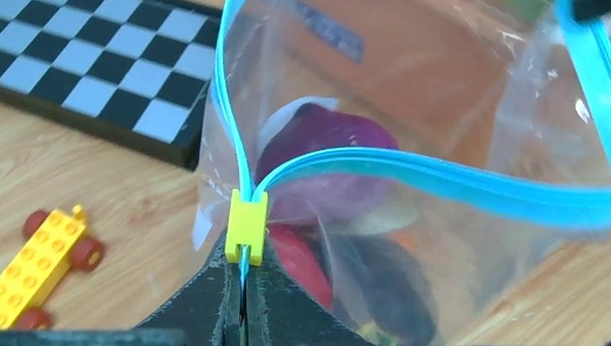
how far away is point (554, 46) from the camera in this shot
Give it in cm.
19.7 cm, roughly.
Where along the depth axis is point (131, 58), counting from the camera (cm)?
Depth: 44.5 cm.
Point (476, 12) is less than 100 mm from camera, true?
No
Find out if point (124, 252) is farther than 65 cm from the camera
No
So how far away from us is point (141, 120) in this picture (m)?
It's 0.410 m away.
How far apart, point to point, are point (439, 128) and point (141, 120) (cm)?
I get 26.4 cm.
